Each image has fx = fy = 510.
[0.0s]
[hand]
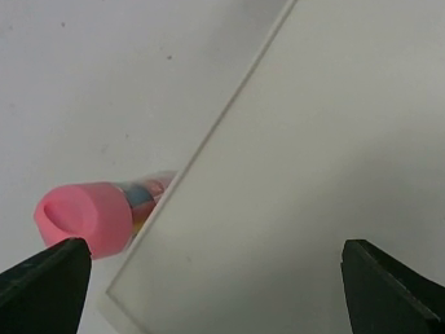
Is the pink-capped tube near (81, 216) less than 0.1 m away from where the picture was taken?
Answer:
no
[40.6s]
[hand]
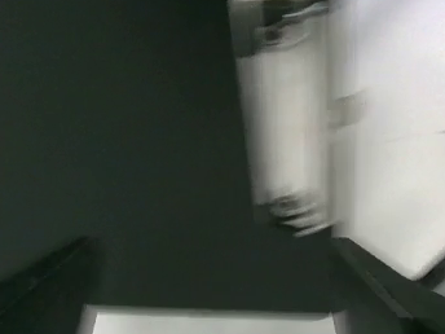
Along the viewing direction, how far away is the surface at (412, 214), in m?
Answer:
0.219
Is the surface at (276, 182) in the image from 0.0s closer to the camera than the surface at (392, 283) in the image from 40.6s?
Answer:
no
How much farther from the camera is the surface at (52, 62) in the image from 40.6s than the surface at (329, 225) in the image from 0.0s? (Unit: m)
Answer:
0.030
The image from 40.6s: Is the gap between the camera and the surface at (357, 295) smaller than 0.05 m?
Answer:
no
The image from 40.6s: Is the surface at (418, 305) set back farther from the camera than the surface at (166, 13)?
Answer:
no
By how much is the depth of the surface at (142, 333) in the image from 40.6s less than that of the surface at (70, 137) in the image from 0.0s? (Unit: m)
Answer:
0.147
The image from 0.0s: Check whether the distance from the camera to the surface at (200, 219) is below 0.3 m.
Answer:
yes
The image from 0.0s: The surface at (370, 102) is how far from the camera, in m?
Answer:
0.147
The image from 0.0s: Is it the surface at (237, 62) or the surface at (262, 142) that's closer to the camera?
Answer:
surface at (262, 142)
